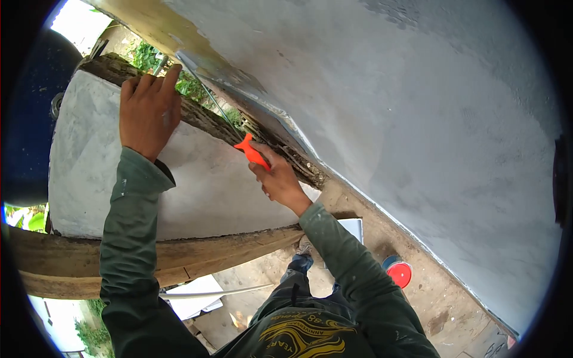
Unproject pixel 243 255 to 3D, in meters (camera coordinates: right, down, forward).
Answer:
(-0.149, 0.262, 0.594)

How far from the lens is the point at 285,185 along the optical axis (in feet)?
1.11

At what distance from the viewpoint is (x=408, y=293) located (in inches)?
35.65

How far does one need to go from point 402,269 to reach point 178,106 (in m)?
1.21

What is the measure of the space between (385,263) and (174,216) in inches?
47.67

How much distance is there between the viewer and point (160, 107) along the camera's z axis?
7.32 inches

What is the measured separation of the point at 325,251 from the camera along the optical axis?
0.32 meters

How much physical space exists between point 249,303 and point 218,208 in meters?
1.21

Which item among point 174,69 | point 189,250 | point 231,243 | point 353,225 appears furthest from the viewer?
point 353,225

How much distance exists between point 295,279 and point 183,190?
682mm

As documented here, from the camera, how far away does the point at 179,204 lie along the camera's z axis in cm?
36.8

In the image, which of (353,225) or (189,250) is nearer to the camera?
(189,250)

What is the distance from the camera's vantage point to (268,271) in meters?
1.30

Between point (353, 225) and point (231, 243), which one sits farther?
point (353, 225)

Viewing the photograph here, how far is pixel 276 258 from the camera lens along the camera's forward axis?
1.31 meters

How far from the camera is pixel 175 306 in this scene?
1.12m

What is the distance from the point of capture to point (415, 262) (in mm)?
957

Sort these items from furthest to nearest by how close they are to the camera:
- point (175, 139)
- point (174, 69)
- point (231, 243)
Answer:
point (231, 243)
point (175, 139)
point (174, 69)

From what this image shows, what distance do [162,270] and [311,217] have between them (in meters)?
0.34

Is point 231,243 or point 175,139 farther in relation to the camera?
point 231,243

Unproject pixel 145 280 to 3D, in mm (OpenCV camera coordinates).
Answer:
(-231, 164, 203)

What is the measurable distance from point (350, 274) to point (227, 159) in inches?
14.25

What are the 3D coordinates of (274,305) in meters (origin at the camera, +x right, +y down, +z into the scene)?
(-0.039, 0.432, 0.532)
